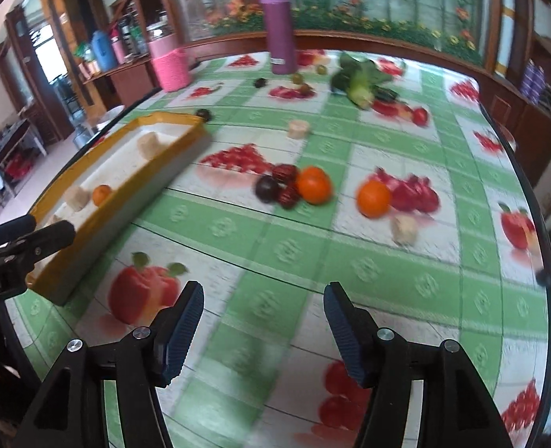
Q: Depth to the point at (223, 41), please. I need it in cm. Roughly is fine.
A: It's 105 cm away.
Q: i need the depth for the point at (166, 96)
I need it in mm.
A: Maybe 479 mm.
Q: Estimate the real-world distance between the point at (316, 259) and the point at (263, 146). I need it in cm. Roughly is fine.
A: It's about 17 cm.
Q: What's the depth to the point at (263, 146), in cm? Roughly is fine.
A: 30 cm or so.
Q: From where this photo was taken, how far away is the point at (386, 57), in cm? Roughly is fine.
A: Approximately 42 cm.
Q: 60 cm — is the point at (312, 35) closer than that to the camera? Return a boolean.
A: False
